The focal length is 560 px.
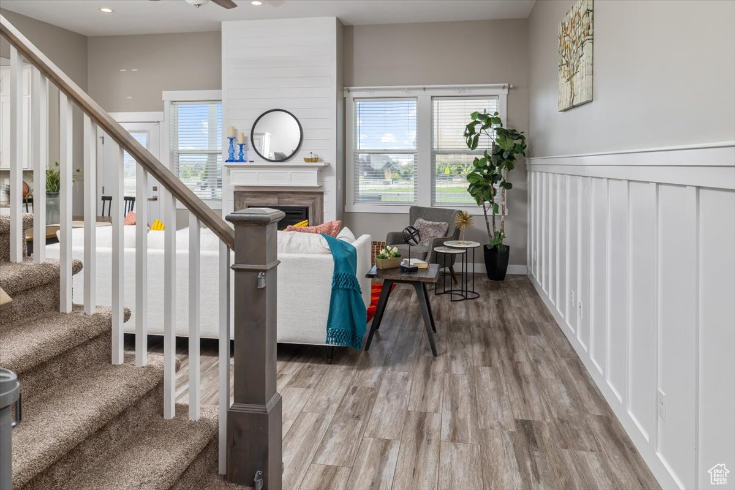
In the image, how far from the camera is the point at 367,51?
696 cm

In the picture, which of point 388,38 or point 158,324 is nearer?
point 158,324

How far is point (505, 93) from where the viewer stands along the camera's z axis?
671 cm

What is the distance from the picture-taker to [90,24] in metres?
6.98

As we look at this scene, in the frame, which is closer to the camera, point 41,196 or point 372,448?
point 41,196

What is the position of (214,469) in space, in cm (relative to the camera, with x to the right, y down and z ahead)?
(-54, 80, 198)

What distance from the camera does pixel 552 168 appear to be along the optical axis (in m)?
4.72

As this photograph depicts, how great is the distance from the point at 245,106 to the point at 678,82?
5586 mm

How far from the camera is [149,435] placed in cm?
192

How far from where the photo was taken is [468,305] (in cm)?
527

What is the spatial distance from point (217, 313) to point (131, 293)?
0.55 meters

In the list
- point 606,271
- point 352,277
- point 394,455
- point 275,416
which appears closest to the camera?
point 275,416

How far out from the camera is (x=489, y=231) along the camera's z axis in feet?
21.0

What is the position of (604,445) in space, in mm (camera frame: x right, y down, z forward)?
(1053, 893, 2486)

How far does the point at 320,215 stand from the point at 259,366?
507 centimetres

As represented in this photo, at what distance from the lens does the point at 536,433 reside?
2627mm

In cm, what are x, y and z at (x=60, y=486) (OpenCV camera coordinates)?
(-86, 68, 157)

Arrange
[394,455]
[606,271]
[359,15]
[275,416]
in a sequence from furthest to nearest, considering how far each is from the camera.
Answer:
[359,15] > [606,271] > [394,455] > [275,416]

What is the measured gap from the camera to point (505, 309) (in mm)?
5074

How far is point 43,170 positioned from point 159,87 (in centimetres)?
596

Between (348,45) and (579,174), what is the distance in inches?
169

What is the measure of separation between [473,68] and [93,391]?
19.7 ft
